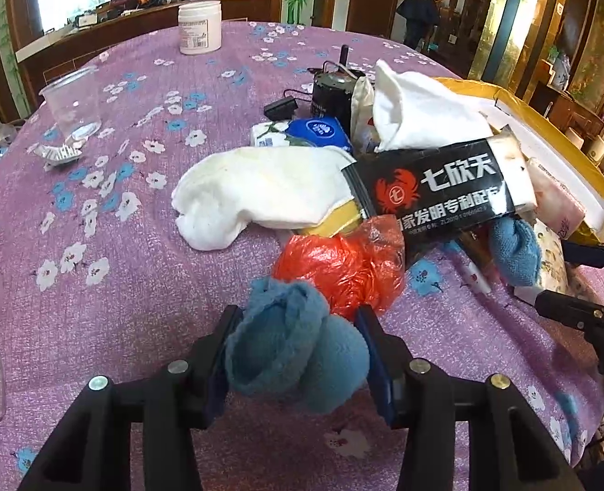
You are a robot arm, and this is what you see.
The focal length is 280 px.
(1) Is the point at <82, 339> set back farther from the camera than the point at <355, 126>? (yes/no)
Solution: No.
(2) How distant is the point at <196, 131> from the point at <420, 348> in centimetres?
Solution: 26.1 cm.
(3) Which is nearer to us in this shot, the point at <196, 131> or the point at <420, 348>?
Solution: The point at <420, 348>.
